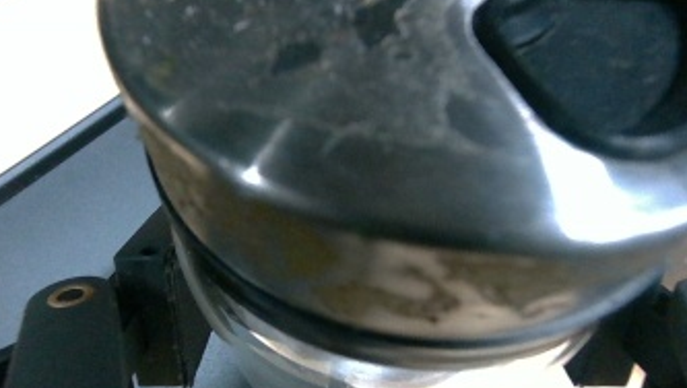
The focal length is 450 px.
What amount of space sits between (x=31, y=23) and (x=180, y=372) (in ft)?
0.87

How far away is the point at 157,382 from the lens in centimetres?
8.1

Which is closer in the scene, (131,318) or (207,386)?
(131,318)

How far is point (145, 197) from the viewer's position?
195mm

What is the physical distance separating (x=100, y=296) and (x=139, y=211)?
0.13 metres

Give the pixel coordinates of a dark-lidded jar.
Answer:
[380,164]

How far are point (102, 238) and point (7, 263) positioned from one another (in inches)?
1.46

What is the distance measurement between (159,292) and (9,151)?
0.18 meters

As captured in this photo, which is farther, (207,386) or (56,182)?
(56,182)

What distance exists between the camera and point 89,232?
0.607 ft

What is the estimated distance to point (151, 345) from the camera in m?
0.08

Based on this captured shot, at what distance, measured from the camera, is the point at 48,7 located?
26.3cm

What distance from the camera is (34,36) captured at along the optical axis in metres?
0.25

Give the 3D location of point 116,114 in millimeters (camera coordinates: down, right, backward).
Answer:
(-39, -113, -220)

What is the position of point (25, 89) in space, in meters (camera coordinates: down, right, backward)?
(-0.053, -0.163, -0.225)

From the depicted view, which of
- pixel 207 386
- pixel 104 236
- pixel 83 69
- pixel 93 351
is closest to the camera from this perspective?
pixel 93 351

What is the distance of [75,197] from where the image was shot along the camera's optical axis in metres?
0.19

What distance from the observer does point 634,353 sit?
7.8 centimetres
